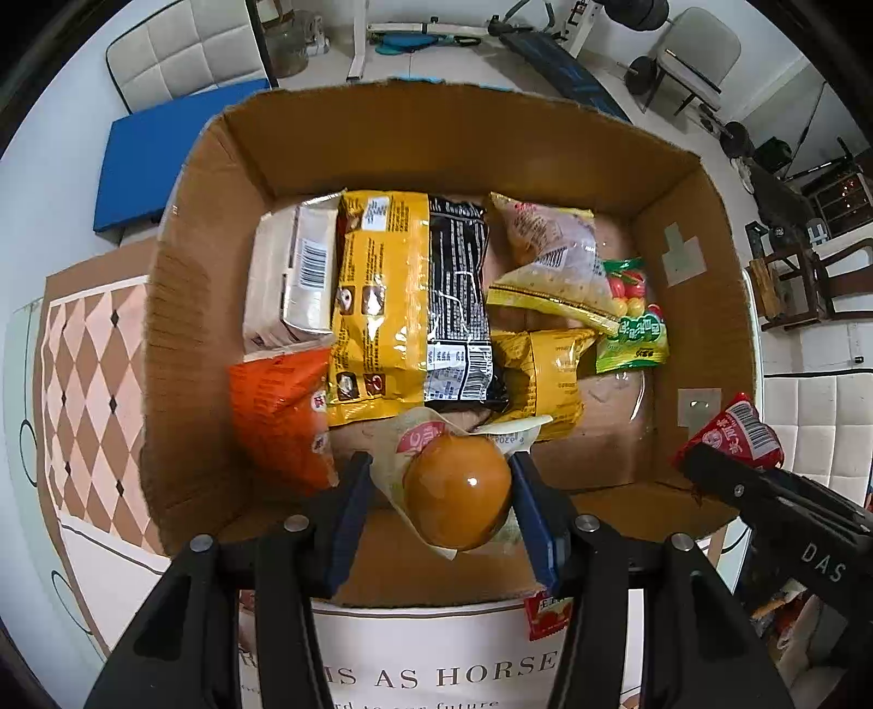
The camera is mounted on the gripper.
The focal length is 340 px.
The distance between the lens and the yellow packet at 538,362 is 7.5 inches.
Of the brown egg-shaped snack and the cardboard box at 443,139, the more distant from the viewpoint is the cardboard box.
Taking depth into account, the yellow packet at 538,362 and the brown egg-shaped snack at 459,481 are 4.6 inches apart.
